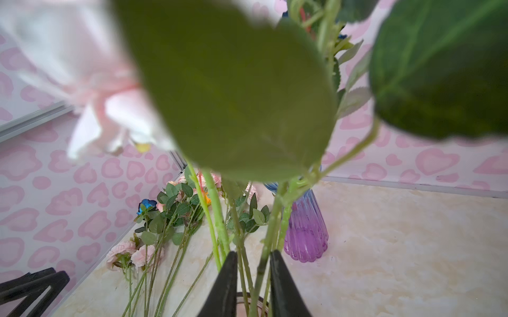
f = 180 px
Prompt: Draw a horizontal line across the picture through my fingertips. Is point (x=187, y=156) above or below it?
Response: above

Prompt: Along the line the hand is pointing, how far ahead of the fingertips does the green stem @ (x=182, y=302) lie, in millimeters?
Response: 156

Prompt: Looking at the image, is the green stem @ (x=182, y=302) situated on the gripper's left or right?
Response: left

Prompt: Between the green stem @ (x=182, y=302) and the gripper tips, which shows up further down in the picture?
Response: the green stem @ (x=182, y=302)

